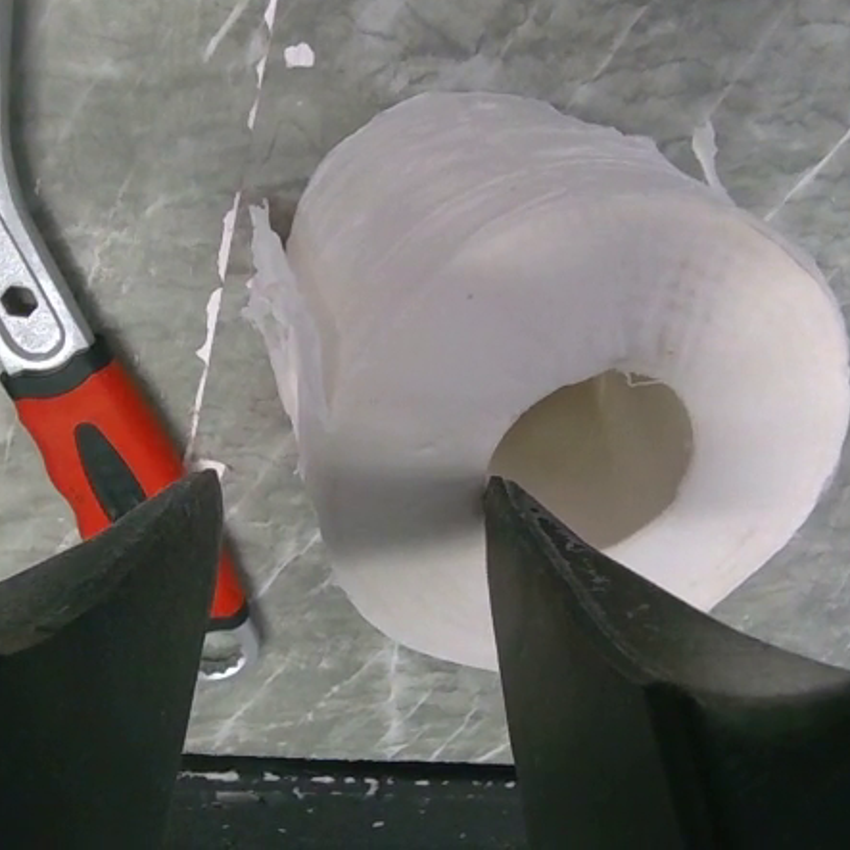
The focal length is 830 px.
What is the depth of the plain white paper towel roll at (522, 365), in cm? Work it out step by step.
Physical size ≈ 9.2 cm
Edge pixels: (297, 439), (813, 270)
Size in pixels = √((813 − 297)² + (439 − 270)²) = 543 px
Depth = focal length × physical size ÷ size in pixels = 830 × 9.2 ÷ 543 = 14.1 cm
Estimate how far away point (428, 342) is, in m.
0.132
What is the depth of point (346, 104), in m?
0.212
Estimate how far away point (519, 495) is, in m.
0.130
